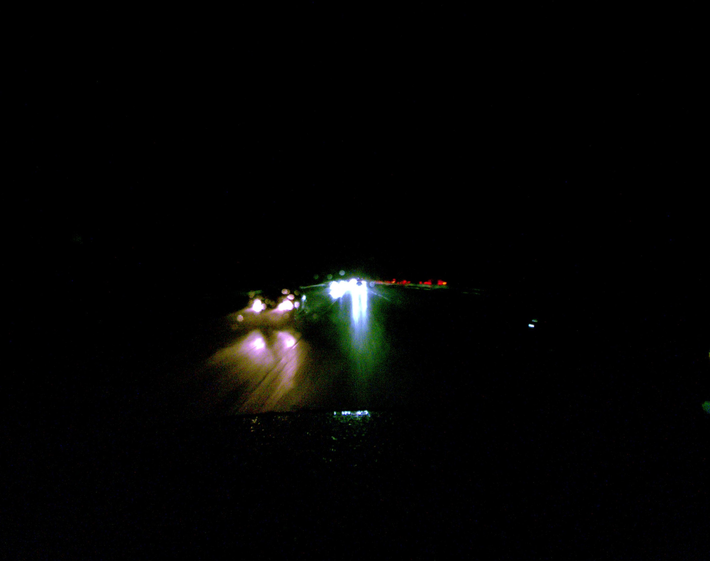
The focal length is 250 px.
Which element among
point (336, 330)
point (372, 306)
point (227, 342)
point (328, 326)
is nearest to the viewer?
point (227, 342)

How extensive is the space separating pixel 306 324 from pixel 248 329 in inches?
84.0

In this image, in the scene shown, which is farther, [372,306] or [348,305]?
[348,305]

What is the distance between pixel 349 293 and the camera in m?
32.6

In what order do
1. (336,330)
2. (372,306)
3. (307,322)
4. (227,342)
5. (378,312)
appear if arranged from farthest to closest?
(372,306) > (378,312) > (307,322) > (336,330) > (227,342)

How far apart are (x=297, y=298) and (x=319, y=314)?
1591mm

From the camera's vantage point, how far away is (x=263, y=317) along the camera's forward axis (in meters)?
9.72

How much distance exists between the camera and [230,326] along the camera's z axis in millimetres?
10373

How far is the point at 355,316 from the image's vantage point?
38.3 feet

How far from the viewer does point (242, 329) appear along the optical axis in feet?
31.0

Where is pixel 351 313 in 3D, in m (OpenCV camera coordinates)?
(-0.24, 1.57, 12.93)

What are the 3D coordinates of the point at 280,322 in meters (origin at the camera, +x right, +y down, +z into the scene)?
(-3.00, 1.53, 9.82)

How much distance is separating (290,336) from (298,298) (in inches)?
131

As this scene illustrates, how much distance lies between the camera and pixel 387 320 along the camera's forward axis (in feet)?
34.0

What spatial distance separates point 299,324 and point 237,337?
2.65m

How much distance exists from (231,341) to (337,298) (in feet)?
54.6

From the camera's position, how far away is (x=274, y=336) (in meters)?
7.92

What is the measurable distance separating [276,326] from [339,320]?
2.56m

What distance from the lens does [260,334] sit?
31.0ft

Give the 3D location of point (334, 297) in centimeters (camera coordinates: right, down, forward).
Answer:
(-217, 147, 2514)

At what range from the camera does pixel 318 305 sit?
17389 mm

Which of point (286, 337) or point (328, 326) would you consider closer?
point (286, 337)

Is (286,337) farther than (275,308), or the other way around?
(275,308)
